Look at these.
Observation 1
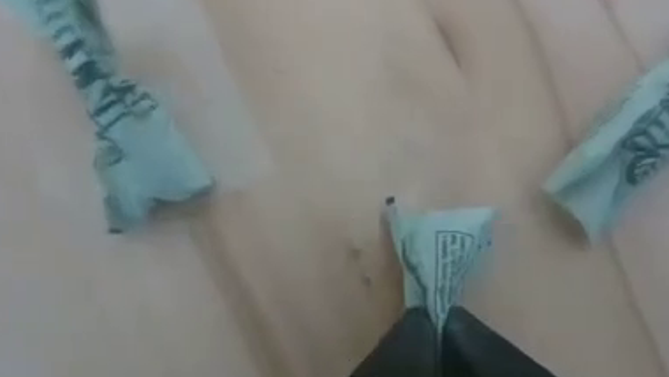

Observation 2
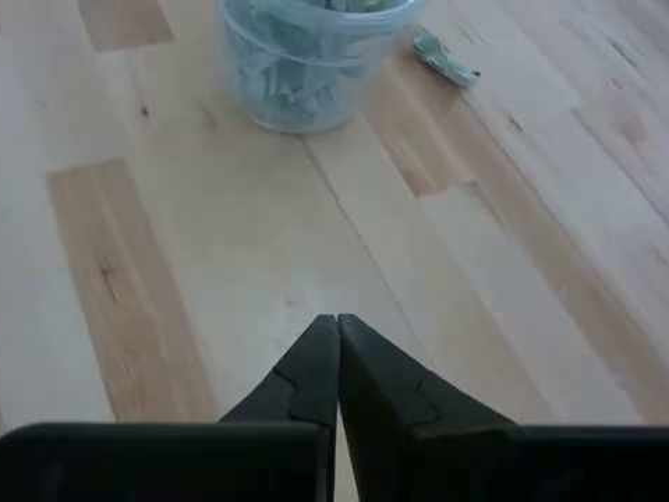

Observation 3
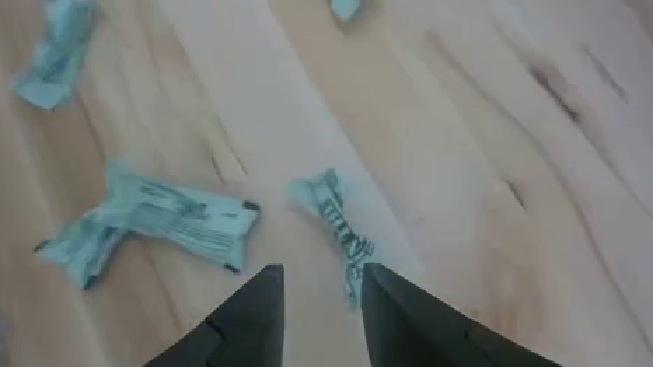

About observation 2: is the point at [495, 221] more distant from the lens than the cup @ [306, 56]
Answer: Yes
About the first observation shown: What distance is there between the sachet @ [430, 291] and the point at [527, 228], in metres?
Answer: About 0.025 meters
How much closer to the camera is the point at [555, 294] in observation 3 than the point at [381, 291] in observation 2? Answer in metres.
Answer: 0.050 meters
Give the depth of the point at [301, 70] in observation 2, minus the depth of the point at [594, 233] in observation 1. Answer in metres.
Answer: 0.094 meters
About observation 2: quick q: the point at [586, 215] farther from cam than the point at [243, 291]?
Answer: Yes
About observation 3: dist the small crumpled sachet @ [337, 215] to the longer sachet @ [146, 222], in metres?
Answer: About 0.074 meters
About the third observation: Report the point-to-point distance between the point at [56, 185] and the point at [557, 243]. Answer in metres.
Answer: About 0.210 meters
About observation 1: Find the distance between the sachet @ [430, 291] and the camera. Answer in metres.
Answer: About 0.107 meters
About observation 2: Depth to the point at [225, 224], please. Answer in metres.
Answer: About 0.217 meters
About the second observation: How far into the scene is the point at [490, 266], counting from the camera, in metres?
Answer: About 0.249 meters
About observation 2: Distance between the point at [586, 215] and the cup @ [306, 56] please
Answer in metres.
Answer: About 0.199 meters
